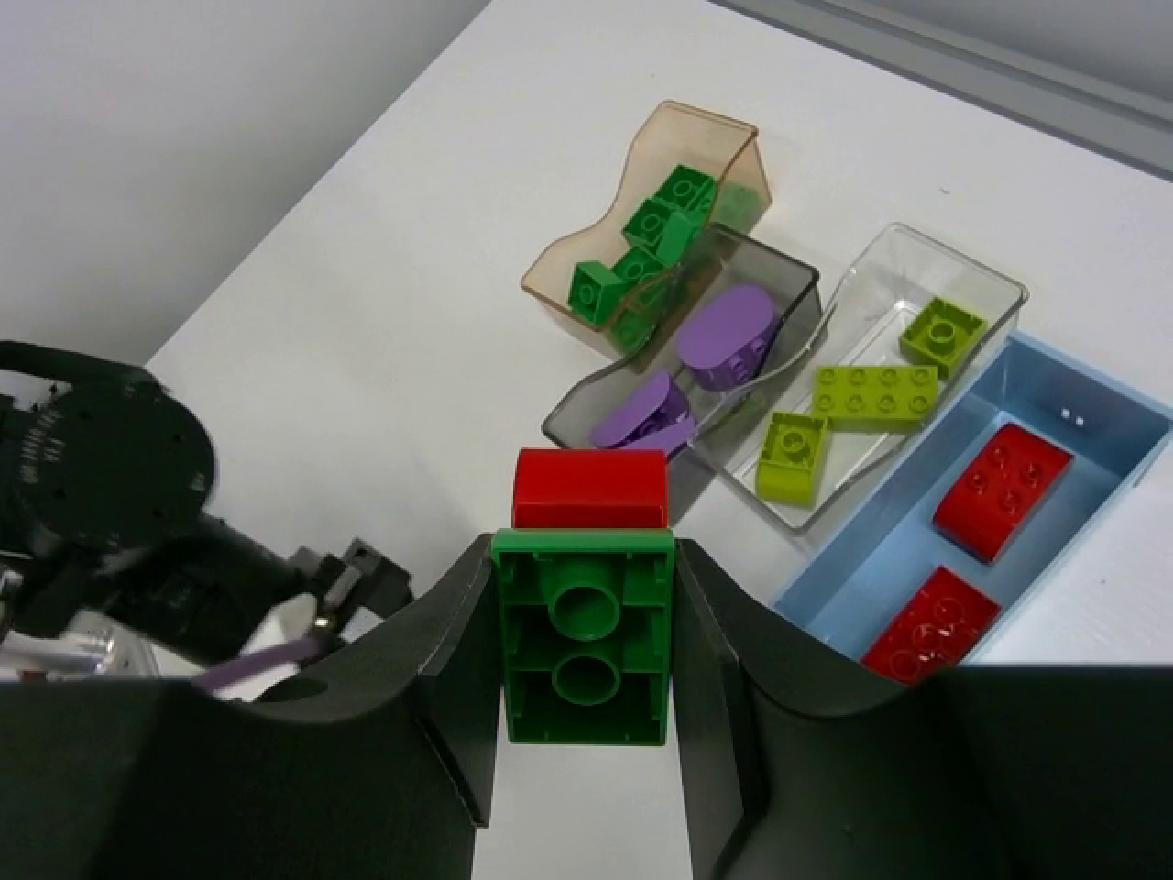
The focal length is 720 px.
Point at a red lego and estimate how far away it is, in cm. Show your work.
Position in the image: (589, 488)
Opposite edges: (514, 488), (668, 488)
Size in pixels = 668 - 514 = 154 px
True size: about 3.1 cm
Distance from the camera = focal length * true size / size in pixels = 720 * 3.1 / 154 = 14.5 cm
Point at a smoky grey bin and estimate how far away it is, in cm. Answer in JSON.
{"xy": [591, 395], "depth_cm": 42.9}
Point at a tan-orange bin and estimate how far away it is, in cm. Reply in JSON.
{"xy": [697, 114], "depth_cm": 46.0}
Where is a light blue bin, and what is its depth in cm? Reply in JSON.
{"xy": [1100, 395], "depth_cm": 30.1}
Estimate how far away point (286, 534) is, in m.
0.560
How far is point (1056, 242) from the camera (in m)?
0.400
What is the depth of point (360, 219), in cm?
67.9
